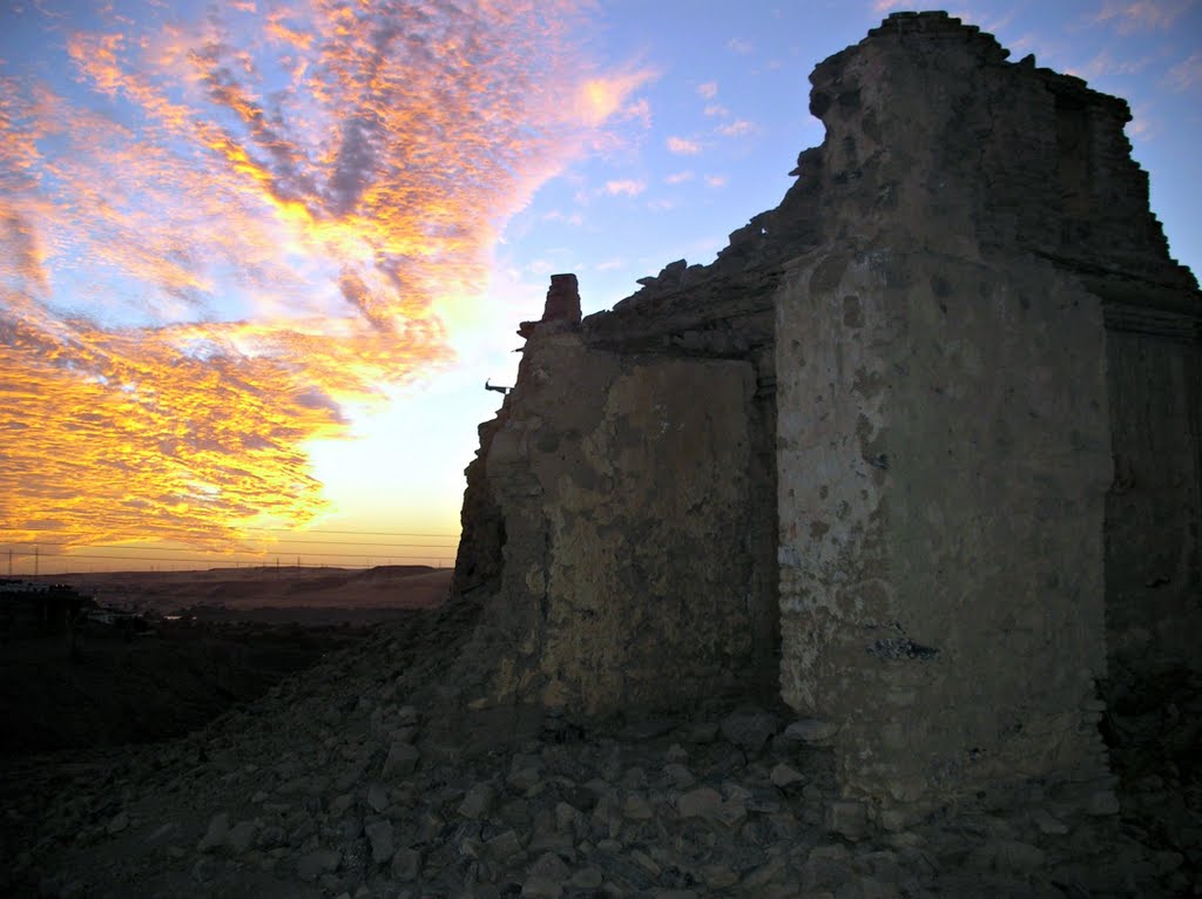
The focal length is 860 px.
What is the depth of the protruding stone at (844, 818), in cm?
372.5
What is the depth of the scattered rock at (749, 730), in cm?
452.7
